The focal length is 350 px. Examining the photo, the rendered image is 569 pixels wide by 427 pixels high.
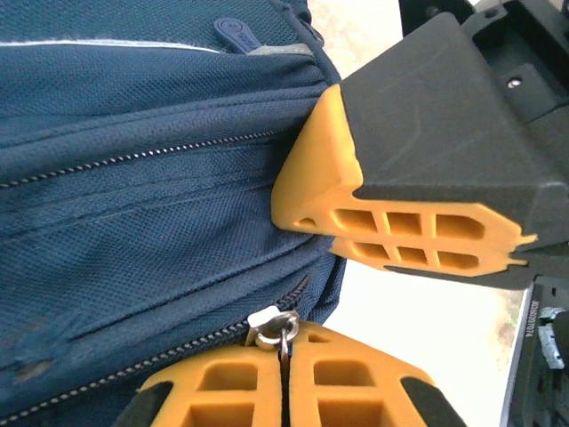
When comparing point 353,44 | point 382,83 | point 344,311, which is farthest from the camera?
point 353,44

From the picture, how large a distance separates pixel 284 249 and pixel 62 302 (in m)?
0.052

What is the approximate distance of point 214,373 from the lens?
7.1 centimetres

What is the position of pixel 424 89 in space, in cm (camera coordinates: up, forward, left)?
(2.7, 7.7, -3.2)

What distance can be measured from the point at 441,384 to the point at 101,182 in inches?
10.01

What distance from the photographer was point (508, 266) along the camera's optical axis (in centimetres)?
8.1

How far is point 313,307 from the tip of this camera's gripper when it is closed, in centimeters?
1.2

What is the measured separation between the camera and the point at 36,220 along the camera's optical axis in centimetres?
7.1

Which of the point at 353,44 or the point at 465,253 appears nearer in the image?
the point at 465,253

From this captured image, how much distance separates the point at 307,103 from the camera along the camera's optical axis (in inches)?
3.98

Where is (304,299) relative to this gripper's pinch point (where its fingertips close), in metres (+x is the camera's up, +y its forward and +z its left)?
(0.010, 0.000, -0.006)

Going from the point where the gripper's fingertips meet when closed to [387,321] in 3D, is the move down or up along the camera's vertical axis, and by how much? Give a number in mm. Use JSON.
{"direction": "down", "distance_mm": 40}

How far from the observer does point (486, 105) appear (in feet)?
0.225

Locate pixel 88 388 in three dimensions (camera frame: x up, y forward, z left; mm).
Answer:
(-36, 71, 40)

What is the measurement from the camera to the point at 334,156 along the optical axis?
7.9cm

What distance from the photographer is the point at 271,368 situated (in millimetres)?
68

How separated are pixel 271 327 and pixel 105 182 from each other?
0.051 meters

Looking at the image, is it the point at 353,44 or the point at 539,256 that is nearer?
the point at 539,256

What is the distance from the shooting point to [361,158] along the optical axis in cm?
7.6

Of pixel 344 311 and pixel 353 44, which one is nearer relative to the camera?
pixel 344 311

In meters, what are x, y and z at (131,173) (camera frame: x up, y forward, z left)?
(0.009, 0.080, 0.035)

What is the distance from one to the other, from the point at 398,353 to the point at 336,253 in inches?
6.41

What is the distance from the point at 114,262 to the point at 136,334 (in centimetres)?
1.6

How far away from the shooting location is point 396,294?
9.73 inches

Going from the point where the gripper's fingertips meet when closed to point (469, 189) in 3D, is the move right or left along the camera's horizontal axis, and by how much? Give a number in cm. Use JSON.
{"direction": "right", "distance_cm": 3.4}

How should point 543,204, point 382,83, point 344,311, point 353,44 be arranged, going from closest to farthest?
point 543,204, point 382,83, point 344,311, point 353,44

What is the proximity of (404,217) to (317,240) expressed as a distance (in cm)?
2.5
